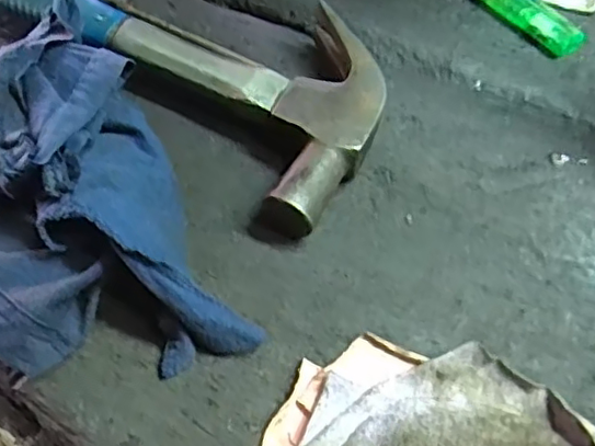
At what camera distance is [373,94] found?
0.343 m

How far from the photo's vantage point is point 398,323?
30.5 cm

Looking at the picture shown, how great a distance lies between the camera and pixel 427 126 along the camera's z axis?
14.56 inches

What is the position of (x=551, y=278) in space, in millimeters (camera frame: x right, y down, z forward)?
(114, 25, 322)

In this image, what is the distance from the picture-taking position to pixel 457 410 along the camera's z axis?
274 mm

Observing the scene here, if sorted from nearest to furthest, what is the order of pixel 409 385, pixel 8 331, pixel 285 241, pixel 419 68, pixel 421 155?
pixel 8 331 < pixel 409 385 < pixel 285 241 < pixel 421 155 < pixel 419 68

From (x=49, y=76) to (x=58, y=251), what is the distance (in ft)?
0.288

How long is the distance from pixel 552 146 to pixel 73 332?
25.7 cm

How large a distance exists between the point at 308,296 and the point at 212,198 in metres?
0.073

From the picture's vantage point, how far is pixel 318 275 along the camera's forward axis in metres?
0.319

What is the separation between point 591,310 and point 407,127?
126 mm

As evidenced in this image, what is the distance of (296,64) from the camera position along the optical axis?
1.284ft

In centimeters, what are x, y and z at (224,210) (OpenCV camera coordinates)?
(-3.8, -0.6, 33.8)

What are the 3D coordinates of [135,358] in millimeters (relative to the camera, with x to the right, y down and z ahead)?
(-72, 60, 286)

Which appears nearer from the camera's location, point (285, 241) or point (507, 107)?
point (285, 241)

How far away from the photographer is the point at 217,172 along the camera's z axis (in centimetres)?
35.1

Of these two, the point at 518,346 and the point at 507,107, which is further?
the point at 507,107

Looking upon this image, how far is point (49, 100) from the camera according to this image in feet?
0.949

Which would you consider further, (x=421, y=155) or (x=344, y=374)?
(x=421, y=155)

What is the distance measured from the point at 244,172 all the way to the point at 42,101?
11.3 centimetres

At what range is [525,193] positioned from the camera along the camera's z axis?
348mm

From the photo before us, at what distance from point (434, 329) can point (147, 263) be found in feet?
0.425

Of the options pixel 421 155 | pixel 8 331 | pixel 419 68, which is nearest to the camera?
pixel 8 331
